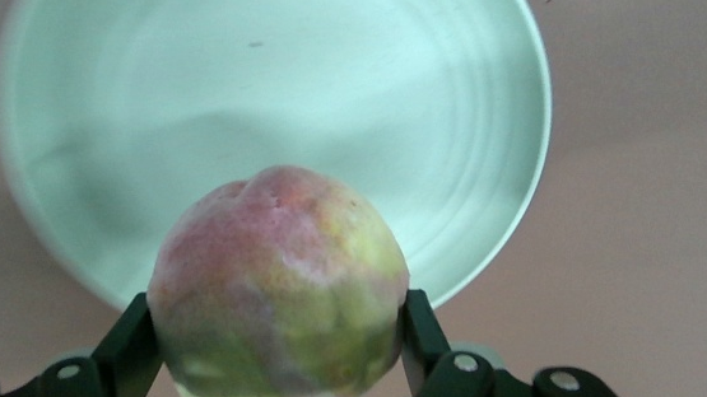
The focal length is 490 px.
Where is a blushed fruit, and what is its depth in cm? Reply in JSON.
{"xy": [278, 289], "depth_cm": 12.5}
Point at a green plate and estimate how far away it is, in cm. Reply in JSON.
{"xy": [255, 12], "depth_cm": 20.7}
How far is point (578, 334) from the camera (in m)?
0.295
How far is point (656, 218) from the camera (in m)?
0.260
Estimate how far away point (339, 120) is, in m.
0.229
